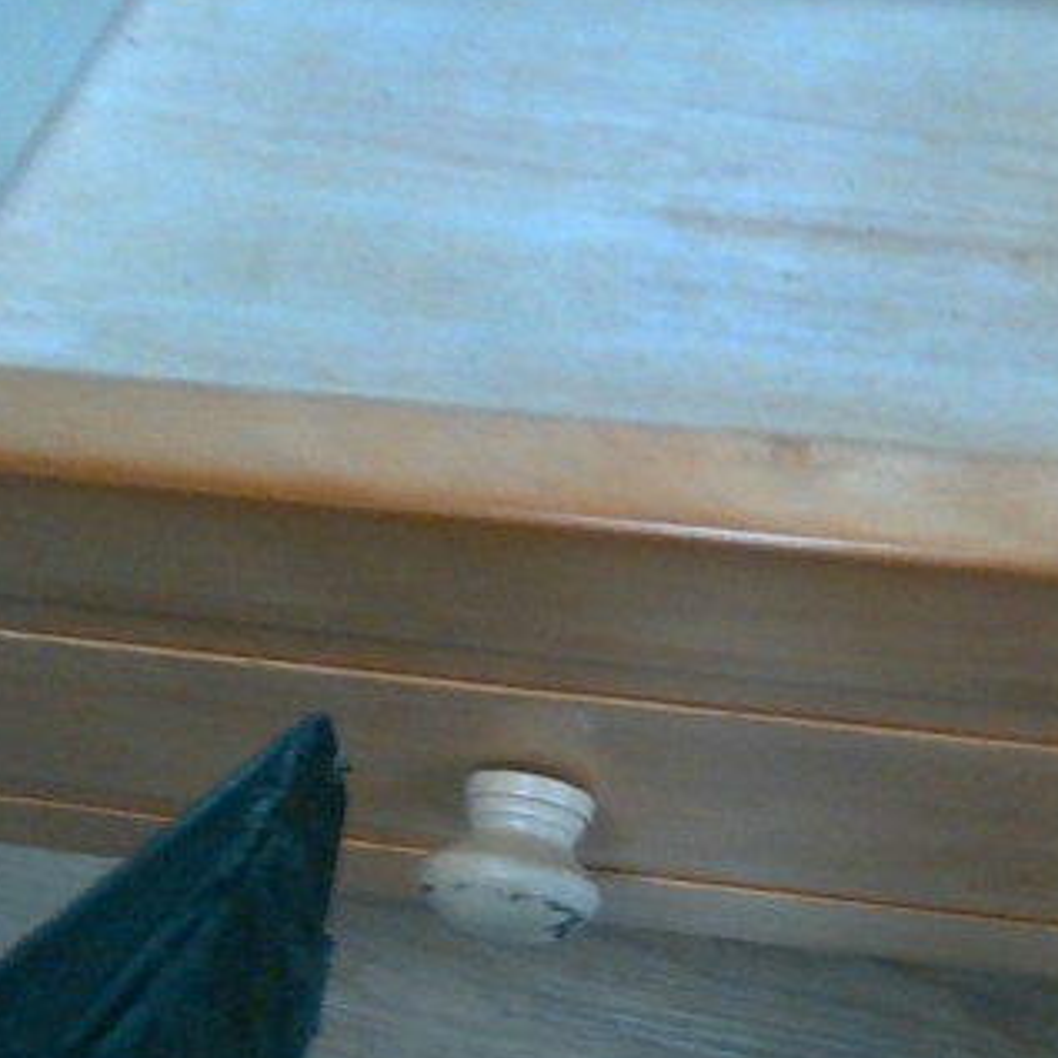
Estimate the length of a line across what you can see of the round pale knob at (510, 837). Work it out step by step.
Real size ≈ 2.3 cm
Opposite edges: (510, 772), (510, 942)
Size in the image = 942 - 772 = 170 px
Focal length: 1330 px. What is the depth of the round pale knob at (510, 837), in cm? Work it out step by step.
Distance = focal length * real size / size in the image = 1330 * 2.3 / 170 = 18.0 cm
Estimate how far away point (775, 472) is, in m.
0.136
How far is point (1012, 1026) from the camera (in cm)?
48.2
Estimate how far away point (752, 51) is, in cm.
33.9
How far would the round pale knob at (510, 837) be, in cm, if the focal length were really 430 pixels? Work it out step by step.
Distance = focal length * real size / size in the image = 430 * 2.3 / 170 = 5.8 cm
